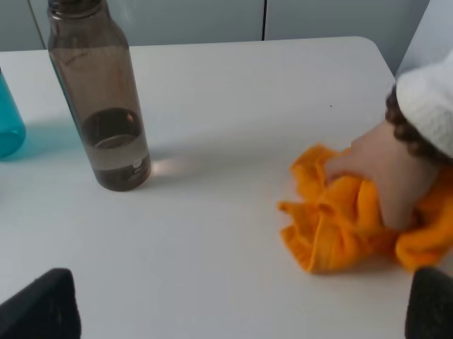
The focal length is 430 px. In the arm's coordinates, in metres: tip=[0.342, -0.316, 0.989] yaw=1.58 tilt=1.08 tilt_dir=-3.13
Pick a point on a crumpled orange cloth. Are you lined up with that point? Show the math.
Crumpled orange cloth: pixel (339, 219)
Going straight down, the gripper lands: below the picture
Gap right in the picture ≈ 0.100 m
Gap up in the picture ≈ 0.152 m
Picture right, in the arm's axes = (cos(yaw), sin(yaw)) = (cos(1.58), sin(1.58)) = (-0.009, 1.000)
Picture up, in the arm's axes = (-sin(yaw), cos(yaw)) = (-1.000, -0.009)
Move = gap right × picture right + gap up × picture up = 0.100 × (-0.009, 1.000) + 0.152 × (-1.000, -0.009) = (-0.153, 0.099) m
New position = tip + move = (0.342, -0.316) + (-0.153, 0.099) = (0.189, -0.217) m
Length of the move = √((-0.153)² + 0.099²) = 0.182 m
Lined up (within 0.02 m)? 0.182 ≥ 0.02, so no
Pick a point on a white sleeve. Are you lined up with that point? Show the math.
White sleeve: pixel (428, 106)
Going straight down, the gripper lands: below the picture
Gap right in the picture ≈ 0.133 m
Gap up in the picture ≈ 0.158 m
Picture right, in the arm's axes = (cos(yaw), sin(yaw)) = (cos(1.58), sin(1.58)) = (-0.009, 1.000)
Picture up, in the arm's axes = (-sin(yaw), cos(yaw)) = (-1.000, -0.009)
Move = gap right × picture right + gap up × picture up = 0.133 × (-0.009, 1.000) + 0.158 × (-1.000, -0.009) = (-0.159, 0.132) m
New position = tip + move = (0.342, -0.316) + (-0.159, 0.132) = (0.183, -0.184) m
Length of the move = √((-0.159)² + 0.132²) = 0.207 m
Lined up (within 0.02 m)? 0.207 ≥ 0.02, so no
